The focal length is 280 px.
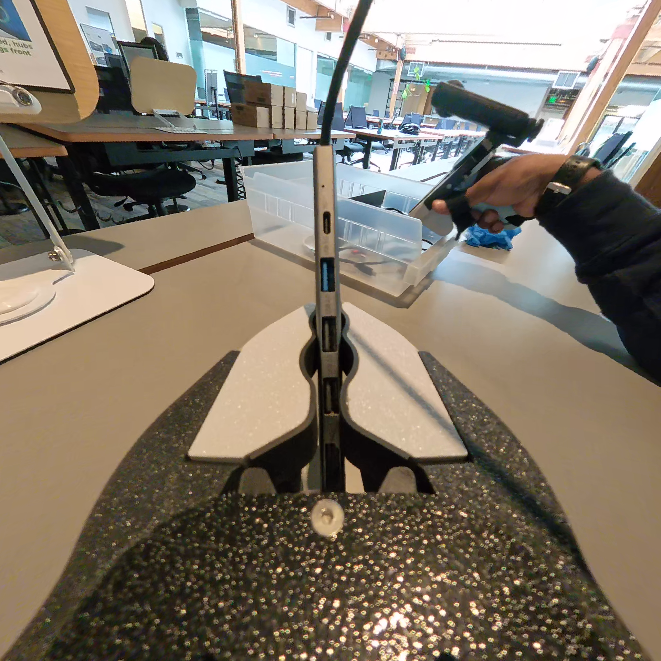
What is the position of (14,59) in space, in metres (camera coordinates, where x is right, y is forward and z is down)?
(-0.275, 0.242, -0.236)

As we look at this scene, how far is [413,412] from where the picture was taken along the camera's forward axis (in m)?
0.073

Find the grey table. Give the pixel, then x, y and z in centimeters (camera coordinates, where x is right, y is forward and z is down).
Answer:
[179,339], at (-14.2, 26.0, 0.9)

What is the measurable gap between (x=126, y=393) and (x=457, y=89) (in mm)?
455

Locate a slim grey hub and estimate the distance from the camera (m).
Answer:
(324, 229), 0.101 m

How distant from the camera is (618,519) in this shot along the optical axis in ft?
0.583

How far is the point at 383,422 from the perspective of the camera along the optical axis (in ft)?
0.231

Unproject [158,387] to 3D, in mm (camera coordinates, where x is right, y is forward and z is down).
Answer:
(-135, 218, 45)

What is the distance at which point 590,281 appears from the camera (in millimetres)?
307

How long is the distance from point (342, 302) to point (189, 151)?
1.743m

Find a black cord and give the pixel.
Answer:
[339,71]

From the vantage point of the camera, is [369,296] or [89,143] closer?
[369,296]

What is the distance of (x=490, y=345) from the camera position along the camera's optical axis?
30.7 centimetres

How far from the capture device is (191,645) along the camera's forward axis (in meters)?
0.036

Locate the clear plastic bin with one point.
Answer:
[357,221]

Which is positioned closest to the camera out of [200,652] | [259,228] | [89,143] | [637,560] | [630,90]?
[200,652]

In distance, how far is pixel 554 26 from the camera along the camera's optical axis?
464.9cm

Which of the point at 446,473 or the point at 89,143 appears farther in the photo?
the point at 89,143

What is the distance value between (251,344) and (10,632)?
0.163 meters

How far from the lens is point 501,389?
0.843ft

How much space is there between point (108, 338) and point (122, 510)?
25.8cm
